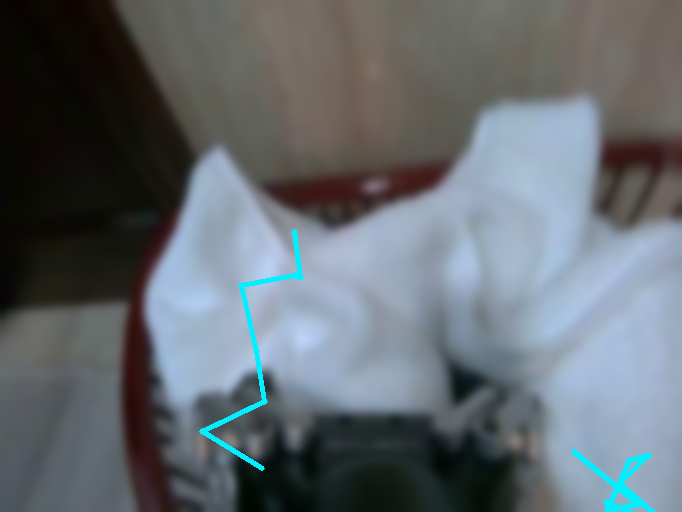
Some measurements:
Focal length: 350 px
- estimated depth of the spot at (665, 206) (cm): 27
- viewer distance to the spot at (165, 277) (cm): 24
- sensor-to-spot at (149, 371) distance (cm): 24
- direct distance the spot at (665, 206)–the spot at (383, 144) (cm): 22
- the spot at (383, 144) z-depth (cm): 27
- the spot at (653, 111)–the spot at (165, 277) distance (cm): 34
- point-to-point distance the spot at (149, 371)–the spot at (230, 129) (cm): 15
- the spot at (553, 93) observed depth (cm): 23
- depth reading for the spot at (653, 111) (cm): 23
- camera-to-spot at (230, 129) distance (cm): 29
